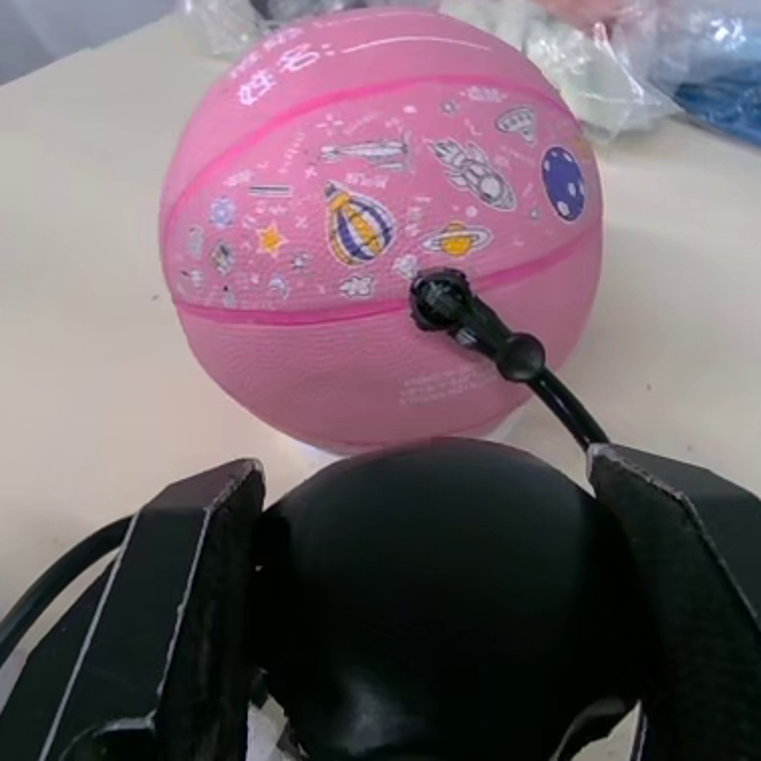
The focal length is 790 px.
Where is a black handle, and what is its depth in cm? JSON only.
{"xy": [441, 602], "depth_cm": 7.7}
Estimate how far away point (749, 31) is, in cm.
51.0
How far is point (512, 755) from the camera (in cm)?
7.0
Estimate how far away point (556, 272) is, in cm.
27.9
